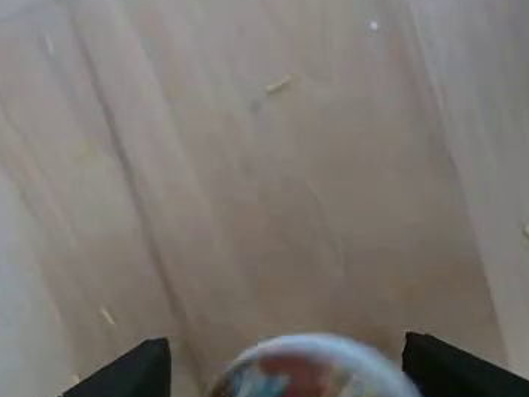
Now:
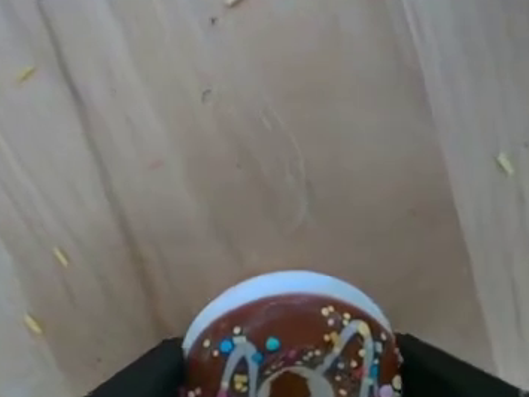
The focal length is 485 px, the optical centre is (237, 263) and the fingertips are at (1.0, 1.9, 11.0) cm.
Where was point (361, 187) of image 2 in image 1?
[393, 252]
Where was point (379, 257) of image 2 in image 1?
[409, 317]
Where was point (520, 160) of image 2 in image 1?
out of view
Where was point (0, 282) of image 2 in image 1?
[51, 339]
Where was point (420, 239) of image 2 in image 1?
[450, 302]
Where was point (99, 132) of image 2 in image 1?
[147, 201]
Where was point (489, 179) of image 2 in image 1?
[516, 248]
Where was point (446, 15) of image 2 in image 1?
[473, 99]
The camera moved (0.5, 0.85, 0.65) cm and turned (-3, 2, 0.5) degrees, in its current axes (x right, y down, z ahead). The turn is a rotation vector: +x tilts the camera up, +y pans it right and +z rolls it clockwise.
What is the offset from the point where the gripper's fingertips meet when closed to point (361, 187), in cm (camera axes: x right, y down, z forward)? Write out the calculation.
Match in image 1: (393, 252)
Lens distortion: small
With the camera's turn undone = (393, 252) rotated by (3, -2, -0.5) degrees = (375, 226)
Shift in y = 226 - 187 = 39 px
Pixels from centre = 226 - 263 = -37 px
Depth = (focal length × move down - pixels from centre × move ahead) / shift = (485 × 0.85 - (-37) × 0.65) / 39 = (412.25 - (-24.05)) / 39 = 436.3 / 39 = 11.2 cm
Right of the camera = (x - centre x) × depth / focal length = (361 - 237) × 11.2 / 485 = 2.9 cm
Down from the camera = (y - centre y) × depth / focal length = (187 - 263) × 11.2 / 485 = -1.8 cm
From the fingertips = (right, down, depth) - fingertips = (2.9, -1.8, 11.2) - (1.0, 1.9, 11.0) = (1.9, -3.7, 0.2) cm
Between the fingers? no
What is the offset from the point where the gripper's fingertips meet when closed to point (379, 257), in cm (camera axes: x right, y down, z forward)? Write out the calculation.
Match in image 1: (409, 317)
Lens distortion: small
With the camera's turn undone = (409, 317) rotated by (3, -2, -0.5) degrees = (390, 290)
Shift in y = 290 - 257 = 33 px
Pixels from centre = 290 - 263 = 27 px
Depth = (focal length × move down - pixels from centre × move ahead) / shift = (485 × 0.85 - 27 × 0.65) / 33 = (412.25 - 17.55) / 33 = 394.7 / 33 = 12.0 cm
Right of the camera = (x - centre x) × depth / focal length = (379 - 237) × 12.0 / 485 = 3.5 cm
Down from the camera = (y - centre y) × depth / focal length = (257 - 263) × 12.0 / 485 = -0.1 cm
From the fingertips = (right, down, depth) - fingertips = (3.5, -0.1, 12.0) - (1.0, 1.9, 11.0) = (2.5, -2.0, 1.0) cm
Between the fingers? no
